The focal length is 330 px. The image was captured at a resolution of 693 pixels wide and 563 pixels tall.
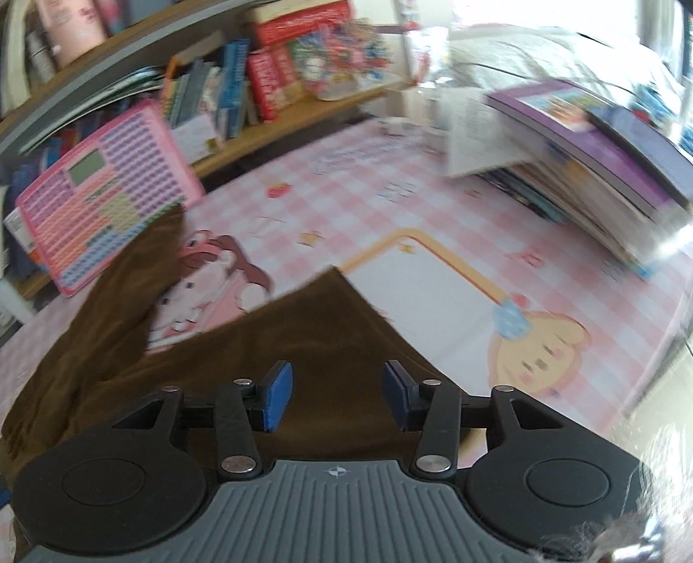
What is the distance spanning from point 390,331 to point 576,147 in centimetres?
23.4

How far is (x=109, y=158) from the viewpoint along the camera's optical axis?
0.414 meters

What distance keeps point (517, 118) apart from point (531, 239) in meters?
0.128

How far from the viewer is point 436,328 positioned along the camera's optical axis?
26.4 cm

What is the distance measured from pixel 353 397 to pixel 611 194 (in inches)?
10.47

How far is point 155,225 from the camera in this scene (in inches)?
16.05

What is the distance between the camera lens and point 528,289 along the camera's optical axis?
0.268 metres

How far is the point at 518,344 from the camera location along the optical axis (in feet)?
0.775

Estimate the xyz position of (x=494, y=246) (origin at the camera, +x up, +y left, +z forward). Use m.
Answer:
(0.036, -0.150, 0.310)

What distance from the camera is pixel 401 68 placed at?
23.41 inches

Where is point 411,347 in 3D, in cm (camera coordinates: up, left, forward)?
(-5.0, -5.0, 24.8)

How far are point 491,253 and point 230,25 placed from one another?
0.672m

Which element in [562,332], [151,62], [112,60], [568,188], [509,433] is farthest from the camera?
[151,62]

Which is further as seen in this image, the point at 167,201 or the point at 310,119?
the point at 310,119

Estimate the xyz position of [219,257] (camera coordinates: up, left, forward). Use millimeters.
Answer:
(30, 157, 389)

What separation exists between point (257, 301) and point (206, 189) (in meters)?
0.321

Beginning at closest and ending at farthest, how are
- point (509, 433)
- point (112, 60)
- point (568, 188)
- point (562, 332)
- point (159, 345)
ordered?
point (509, 433) → point (562, 332) → point (568, 188) → point (159, 345) → point (112, 60)

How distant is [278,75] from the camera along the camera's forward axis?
0.574 meters

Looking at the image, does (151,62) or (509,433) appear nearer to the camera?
(509,433)

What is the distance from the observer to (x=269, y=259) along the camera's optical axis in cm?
36.5

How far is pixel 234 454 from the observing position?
57mm

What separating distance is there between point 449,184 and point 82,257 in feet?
1.890

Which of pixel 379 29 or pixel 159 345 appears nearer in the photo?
pixel 159 345
